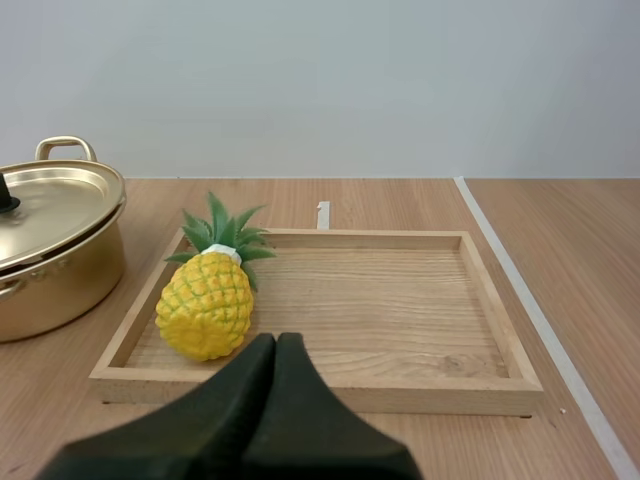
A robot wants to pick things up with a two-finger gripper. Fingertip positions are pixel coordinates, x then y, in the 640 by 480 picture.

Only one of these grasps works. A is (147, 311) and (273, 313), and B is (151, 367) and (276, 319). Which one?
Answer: A

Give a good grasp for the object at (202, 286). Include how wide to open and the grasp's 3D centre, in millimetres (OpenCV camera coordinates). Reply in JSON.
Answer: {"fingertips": [[160, 349], [246, 263]], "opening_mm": 88, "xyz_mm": [-75, 38, 256]}

